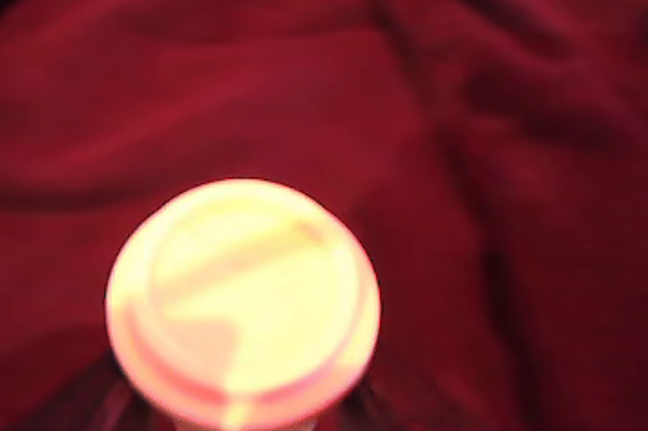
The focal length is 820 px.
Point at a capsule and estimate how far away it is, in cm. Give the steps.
Location: (243, 305)
Edge pixels: (148, 218), (334, 404)
Size in pixels = √((334 - 148)² + (404 - 218)²) = 263 px
Actual size ≈ 3.5 cm
Distance = focal length × actual size / size in pixels = 820 × 3.5 / 263 = 10.9 cm
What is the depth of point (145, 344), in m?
0.104
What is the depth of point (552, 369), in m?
0.240
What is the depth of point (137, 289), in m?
0.107
